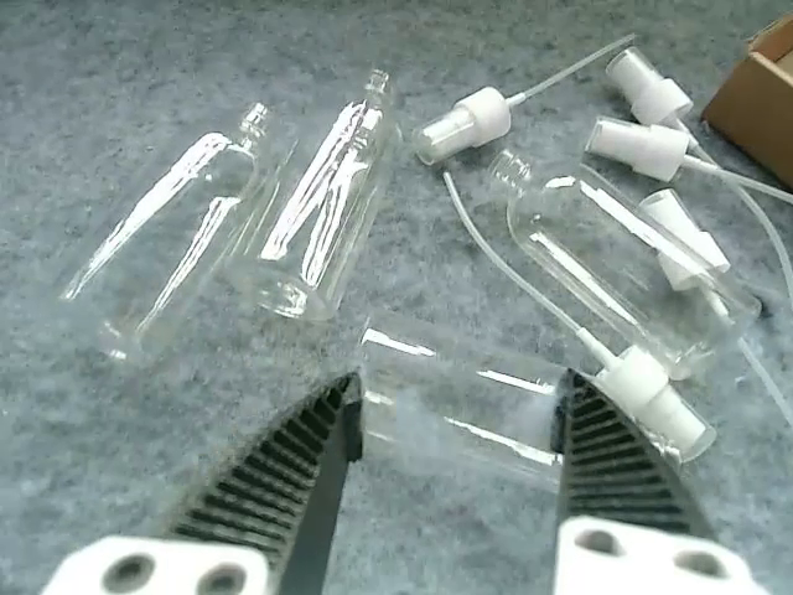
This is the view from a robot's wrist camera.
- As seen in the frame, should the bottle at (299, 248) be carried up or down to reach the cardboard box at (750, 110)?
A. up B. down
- A
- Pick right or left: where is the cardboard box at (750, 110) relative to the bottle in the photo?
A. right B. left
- A
